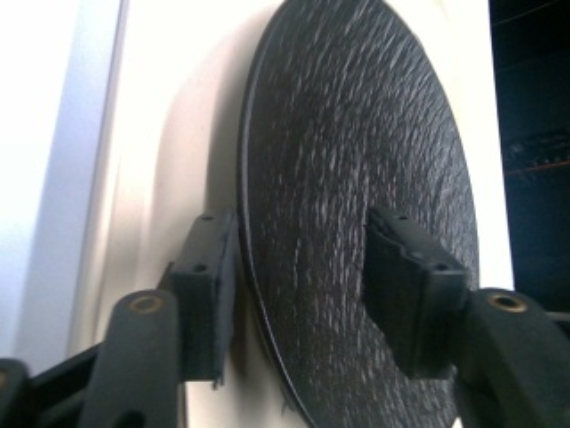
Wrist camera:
### The plate at (x=353, y=179) and pixel (x=519, y=91): how much farther off is the second one?
1.116 m

### What is the Euclidean distance between the plate at (x=353, y=179) and pixel (x=519, y=91)?
1.386 m

### For this image, determine the depth of pixel (x=547, y=100).
1.248 m

### Report the depth value at pixel (x=289, y=193).
0.120 m

### Can you tell how far pixel (x=451, y=81) is from the camera?
0.345 m

